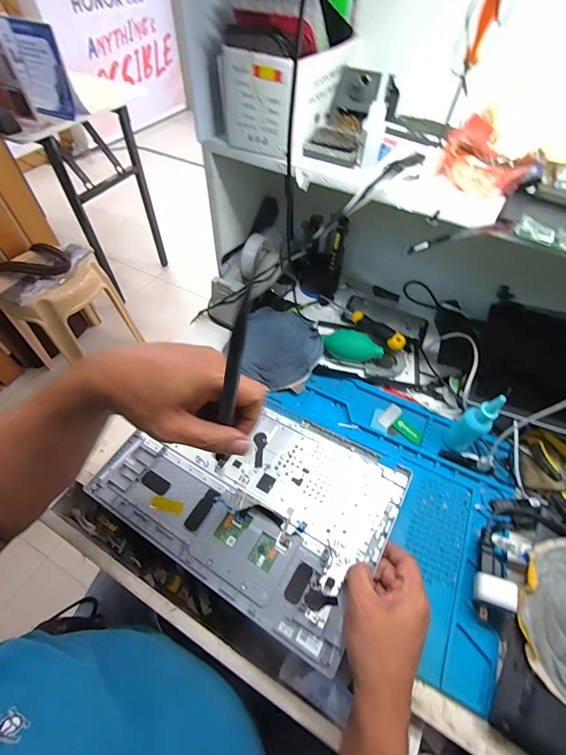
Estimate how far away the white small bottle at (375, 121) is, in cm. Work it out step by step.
Edge pixels: (381, 73), (371, 168)
Real size ≈ 10.6 cm
Size in pixels = √((381 - 371)² + (168 - 73)²) = 96 px
Focal length ≈ 340 px
Depth = focal length × real size / size in pixels = 340 × 10.6 / 96 = 37.5 cm
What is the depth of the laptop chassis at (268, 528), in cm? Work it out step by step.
Edge pixels: (96, 472), (341, 661)
Real size ≈ 40.6 cm
Size in pixels = √((341 - 96)² + (661 - 472)²) = 309 px
Depth = focal length × real size / size in pixels = 340 × 40.6 / 309 = 44.7 cm
